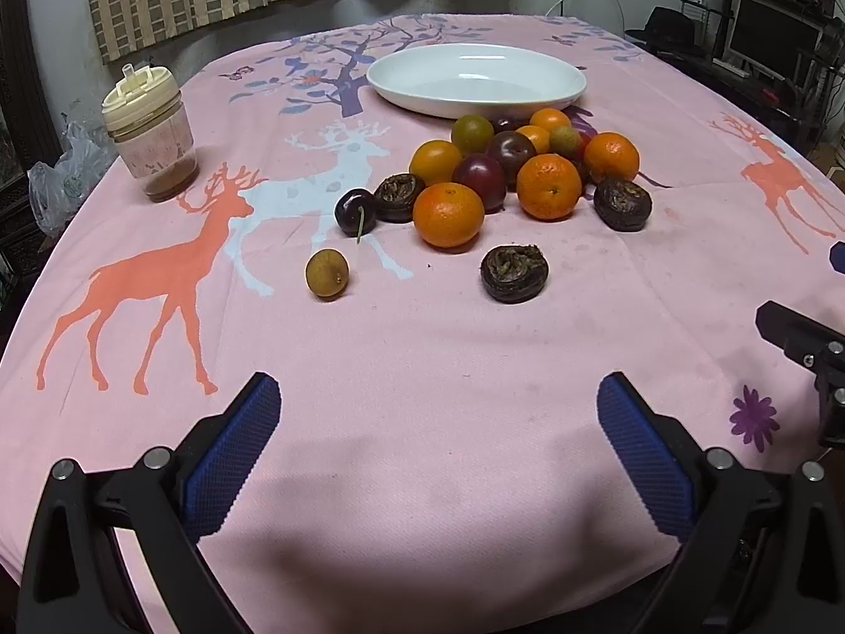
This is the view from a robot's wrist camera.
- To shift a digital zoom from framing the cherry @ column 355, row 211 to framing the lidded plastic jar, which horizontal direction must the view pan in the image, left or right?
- Left.
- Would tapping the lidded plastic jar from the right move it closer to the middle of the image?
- No.
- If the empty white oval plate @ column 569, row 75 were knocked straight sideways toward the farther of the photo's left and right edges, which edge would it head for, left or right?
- Left.
